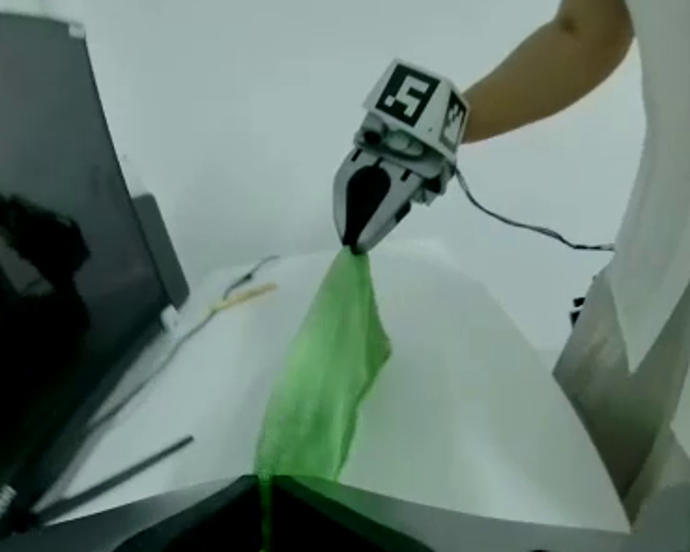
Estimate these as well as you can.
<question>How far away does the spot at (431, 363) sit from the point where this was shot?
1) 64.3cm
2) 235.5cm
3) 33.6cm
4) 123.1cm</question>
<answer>3</answer>
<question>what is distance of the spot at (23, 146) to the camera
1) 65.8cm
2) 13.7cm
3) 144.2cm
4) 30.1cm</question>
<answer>2</answer>
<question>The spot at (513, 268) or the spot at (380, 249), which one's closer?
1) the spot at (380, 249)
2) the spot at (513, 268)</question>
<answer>1</answer>
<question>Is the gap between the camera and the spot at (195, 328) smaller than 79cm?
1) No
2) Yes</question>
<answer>2</answer>
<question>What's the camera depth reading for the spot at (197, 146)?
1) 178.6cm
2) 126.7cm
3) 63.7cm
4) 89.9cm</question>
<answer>3</answer>
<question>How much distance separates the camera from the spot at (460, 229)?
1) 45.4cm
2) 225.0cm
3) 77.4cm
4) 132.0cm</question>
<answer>3</answer>
